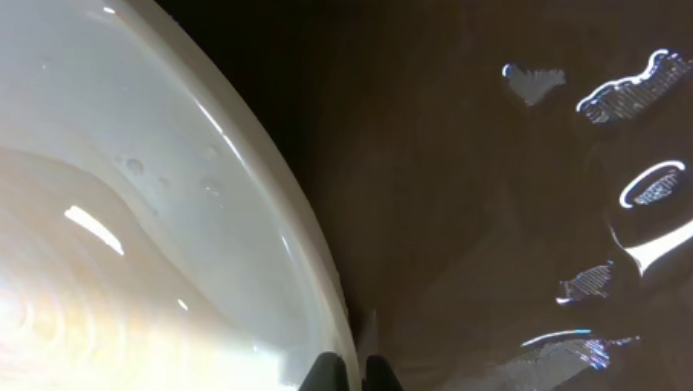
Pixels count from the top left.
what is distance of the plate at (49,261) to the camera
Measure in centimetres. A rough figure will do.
About 10 centimetres from the camera.

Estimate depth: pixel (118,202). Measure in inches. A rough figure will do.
Around 4 inches.

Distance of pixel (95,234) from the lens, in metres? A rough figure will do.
Around 0.10 metres.

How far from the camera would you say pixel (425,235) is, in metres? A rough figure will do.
Roughly 0.09 metres from the viewpoint.

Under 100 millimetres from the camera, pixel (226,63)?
Yes

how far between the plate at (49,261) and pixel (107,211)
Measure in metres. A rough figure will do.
~0.02 metres

